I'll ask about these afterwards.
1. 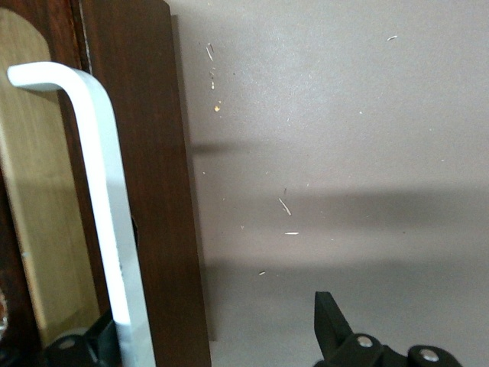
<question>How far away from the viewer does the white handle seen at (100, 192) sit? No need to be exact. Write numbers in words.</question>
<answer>eleven centimetres</answer>
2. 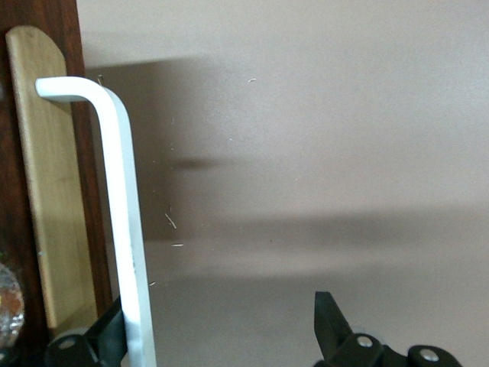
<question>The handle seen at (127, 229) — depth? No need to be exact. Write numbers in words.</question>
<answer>twelve centimetres</answer>
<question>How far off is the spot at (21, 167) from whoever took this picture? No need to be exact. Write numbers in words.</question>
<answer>twelve centimetres</answer>
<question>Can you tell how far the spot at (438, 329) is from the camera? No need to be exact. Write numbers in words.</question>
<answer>twenty-seven centimetres</answer>
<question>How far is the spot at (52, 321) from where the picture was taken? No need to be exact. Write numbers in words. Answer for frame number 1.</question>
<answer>twelve centimetres</answer>
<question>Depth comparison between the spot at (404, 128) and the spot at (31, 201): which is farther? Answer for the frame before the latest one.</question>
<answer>the spot at (404, 128)</answer>
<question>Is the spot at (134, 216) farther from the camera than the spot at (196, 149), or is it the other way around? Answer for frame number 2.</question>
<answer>the spot at (196, 149)</answer>
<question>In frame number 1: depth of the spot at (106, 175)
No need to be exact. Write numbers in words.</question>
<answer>eleven centimetres</answer>
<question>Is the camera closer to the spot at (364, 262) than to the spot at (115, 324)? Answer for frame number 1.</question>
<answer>no</answer>
